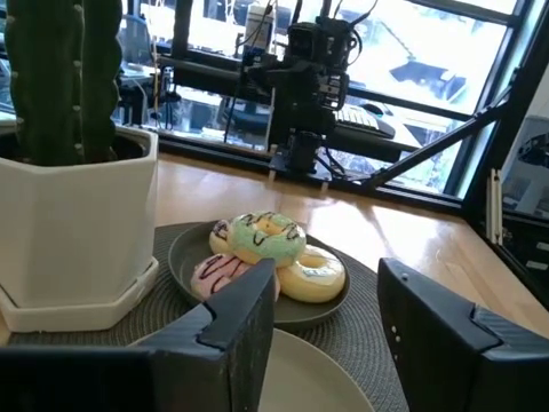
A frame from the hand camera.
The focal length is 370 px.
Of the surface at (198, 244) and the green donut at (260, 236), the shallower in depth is the green donut at (260, 236).
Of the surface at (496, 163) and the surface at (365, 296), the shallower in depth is the surface at (365, 296).
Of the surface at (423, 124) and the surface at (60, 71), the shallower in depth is the surface at (60, 71).
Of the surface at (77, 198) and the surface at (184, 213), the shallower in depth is the surface at (77, 198).
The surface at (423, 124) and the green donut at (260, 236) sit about 122 inches from each other.
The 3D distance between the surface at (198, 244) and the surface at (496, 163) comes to 24 inches.
